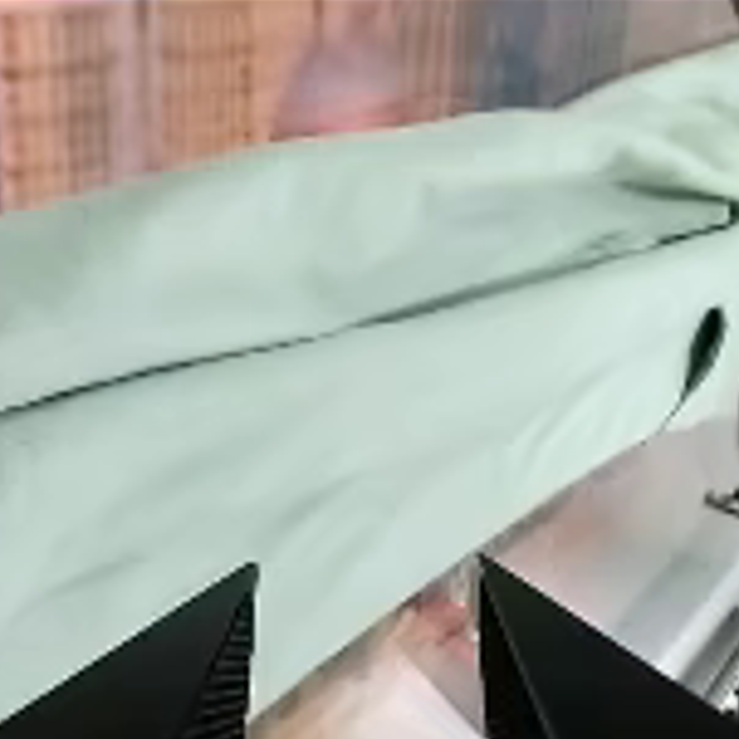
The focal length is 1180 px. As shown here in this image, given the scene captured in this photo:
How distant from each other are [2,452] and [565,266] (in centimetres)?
27.7

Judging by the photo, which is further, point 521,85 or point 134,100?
point 521,85

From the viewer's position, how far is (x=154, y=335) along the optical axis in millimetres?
290

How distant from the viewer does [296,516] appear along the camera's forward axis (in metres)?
0.377

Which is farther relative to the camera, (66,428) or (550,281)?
(550,281)

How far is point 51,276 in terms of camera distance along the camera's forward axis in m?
0.267

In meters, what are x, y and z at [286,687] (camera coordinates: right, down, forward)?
(-0.030, 0.113, 0.413)

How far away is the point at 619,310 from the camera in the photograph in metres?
0.518

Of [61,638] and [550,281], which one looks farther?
[550,281]

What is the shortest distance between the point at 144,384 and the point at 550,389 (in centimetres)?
24.0

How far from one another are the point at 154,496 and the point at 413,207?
0.422ft

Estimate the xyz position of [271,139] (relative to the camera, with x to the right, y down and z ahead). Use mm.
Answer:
(-28, -67, 344)

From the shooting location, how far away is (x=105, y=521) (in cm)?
29.8

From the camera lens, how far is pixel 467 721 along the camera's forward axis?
56.5cm

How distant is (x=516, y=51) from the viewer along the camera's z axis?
1.465 feet

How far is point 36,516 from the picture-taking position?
275 millimetres

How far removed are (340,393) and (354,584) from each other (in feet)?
0.299

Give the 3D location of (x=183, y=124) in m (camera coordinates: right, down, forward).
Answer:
(-0.049, -0.065, 0.313)

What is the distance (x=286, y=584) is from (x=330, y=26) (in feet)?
0.580

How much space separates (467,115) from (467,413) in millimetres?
110

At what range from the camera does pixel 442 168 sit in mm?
386
